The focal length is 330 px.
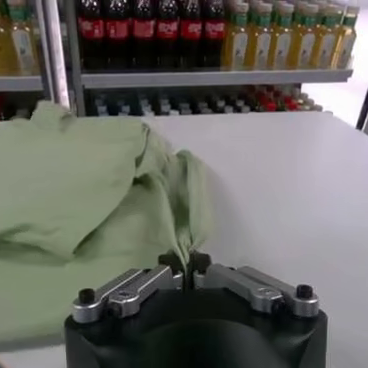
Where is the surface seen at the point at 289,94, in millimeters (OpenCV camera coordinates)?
(421, -357, 1335)

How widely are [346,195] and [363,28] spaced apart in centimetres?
161.4

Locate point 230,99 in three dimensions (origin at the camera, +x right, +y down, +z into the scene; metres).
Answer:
(0.178, -0.323, 1.279)

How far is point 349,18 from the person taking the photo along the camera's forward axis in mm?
1050

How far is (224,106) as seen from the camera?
1204mm

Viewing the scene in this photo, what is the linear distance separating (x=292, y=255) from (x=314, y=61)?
996mm

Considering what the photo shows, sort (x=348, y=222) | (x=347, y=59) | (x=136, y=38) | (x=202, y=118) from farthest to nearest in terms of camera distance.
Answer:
(x=347, y=59) > (x=136, y=38) > (x=202, y=118) > (x=348, y=222)

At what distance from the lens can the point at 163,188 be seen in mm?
300

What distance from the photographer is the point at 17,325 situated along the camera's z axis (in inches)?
7.88

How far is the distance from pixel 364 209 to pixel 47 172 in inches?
13.03

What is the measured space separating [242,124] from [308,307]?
1.257 ft

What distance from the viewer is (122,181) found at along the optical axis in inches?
13.10

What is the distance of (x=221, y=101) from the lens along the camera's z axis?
1223mm

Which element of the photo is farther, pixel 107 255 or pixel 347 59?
pixel 347 59

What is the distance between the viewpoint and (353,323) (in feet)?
0.72

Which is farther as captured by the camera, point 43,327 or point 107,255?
point 107,255

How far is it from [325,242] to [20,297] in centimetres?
24.6

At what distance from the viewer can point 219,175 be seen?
1.230 feet

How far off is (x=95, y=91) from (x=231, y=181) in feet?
3.11

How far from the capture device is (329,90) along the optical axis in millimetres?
1725

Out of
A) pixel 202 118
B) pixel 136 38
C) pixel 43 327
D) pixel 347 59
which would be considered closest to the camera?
pixel 43 327

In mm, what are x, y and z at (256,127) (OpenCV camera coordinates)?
(107, -84, 496)

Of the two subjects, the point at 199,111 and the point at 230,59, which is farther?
the point at 199,111
